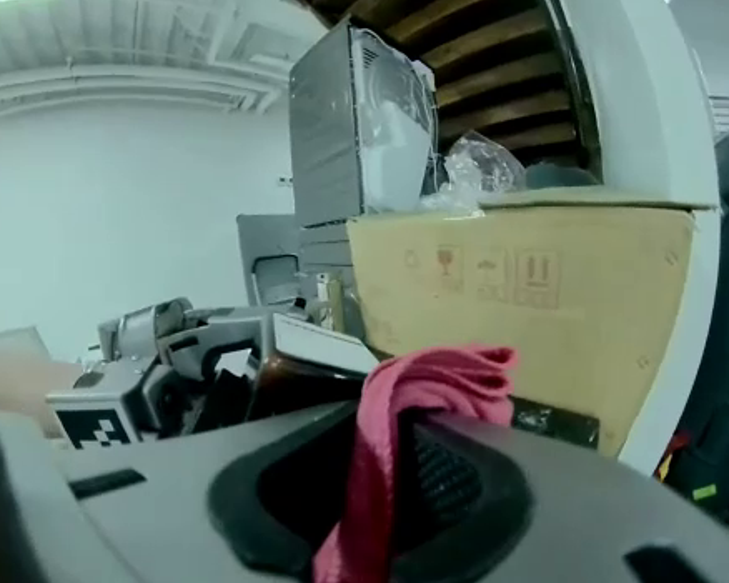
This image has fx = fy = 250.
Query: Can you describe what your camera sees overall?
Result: A pink cloth is draped over a dark-rimmed opening in a grey surface in front of me. Behind it are a jumble of grey equipment, a big cardboard box with printed handling symbols, and a tall grey cabinet-like unit. The walls are pale, and pipes run along the ceiling.
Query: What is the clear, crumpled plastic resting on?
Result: The clear plastic is on top of the large cardboard box.
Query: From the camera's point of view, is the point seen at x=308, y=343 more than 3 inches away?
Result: yep
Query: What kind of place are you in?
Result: A cluttered indoor storage or work area
